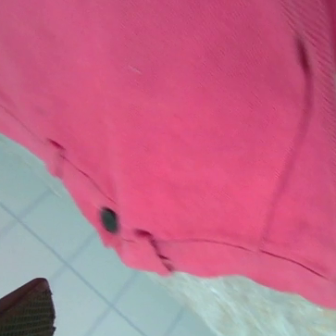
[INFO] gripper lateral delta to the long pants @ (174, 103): Left 2 centimeters
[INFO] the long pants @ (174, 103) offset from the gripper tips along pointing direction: 11 centimeters
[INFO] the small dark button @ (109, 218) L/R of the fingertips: Left
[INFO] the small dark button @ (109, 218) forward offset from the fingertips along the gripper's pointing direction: 16 centimeters
